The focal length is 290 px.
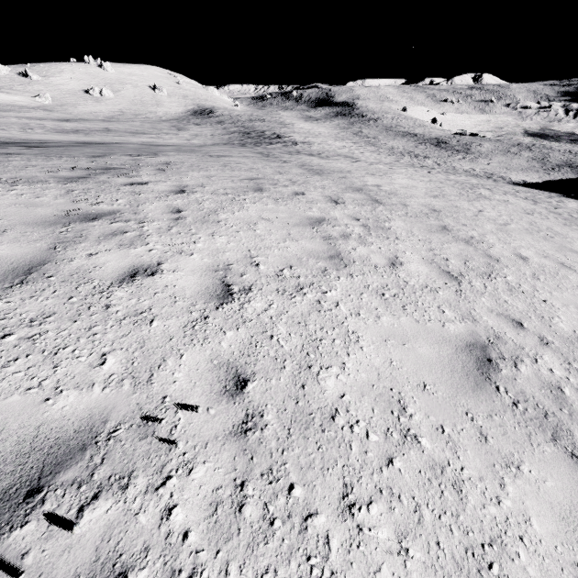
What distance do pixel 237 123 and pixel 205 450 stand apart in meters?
86.3

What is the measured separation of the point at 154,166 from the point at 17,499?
939 cm

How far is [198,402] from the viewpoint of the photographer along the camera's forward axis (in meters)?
2.31

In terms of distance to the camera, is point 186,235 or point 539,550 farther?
point 186,235

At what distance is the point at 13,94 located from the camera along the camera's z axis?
76.7 m

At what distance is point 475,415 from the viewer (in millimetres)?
2709

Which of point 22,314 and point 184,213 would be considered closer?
point 22,314

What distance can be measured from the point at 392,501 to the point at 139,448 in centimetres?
172

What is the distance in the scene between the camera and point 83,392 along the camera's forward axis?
221 cm

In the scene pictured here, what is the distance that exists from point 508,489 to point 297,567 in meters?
1.67

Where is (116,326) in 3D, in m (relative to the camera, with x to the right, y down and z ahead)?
(-1.66, 0.36, 2.82)

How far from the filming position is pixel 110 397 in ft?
7.26

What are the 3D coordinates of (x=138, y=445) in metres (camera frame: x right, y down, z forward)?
(-1.01, 1.05, 1.97)

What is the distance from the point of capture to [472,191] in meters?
17.8

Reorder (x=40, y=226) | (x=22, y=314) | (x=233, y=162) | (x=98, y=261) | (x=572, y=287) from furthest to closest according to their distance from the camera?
(x=233, y=162), (x=572, y=287), (x=40, y=226), (x=98, y=261), (x=22, y=314)

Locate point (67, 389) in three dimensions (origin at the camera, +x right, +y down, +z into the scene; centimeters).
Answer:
(-166, 75, 220)

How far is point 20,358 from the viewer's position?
7.70ft

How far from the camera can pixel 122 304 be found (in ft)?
10.1

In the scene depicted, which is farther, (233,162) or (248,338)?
(233,162)

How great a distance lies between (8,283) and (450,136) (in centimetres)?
9537

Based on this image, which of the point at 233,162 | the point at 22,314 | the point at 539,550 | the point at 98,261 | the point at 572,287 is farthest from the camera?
the point at 233,162

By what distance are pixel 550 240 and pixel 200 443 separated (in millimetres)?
11754

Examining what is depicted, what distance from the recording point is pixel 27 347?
2447 millimetres
